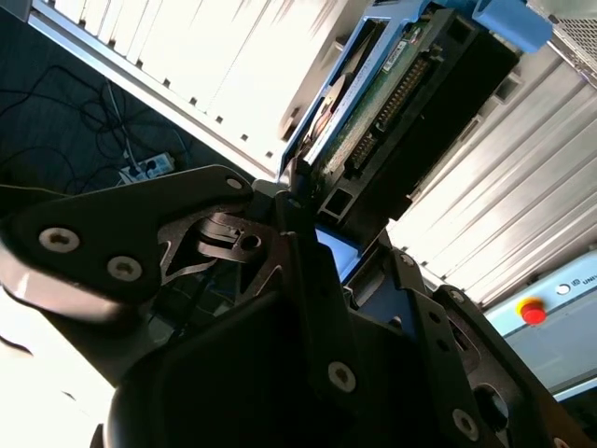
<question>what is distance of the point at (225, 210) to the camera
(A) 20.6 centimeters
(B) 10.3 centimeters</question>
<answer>B</answer>
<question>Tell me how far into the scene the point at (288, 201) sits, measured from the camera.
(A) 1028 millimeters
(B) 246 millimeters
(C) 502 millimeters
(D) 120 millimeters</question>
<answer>D</answer>
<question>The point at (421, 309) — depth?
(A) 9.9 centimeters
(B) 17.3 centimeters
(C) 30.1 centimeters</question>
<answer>A</answer>
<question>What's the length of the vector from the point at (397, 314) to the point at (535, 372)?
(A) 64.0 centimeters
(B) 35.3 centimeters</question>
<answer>A</answer>
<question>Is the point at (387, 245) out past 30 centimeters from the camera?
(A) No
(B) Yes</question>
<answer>A</answer>
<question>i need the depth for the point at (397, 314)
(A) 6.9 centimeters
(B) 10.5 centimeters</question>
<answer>B</answer>
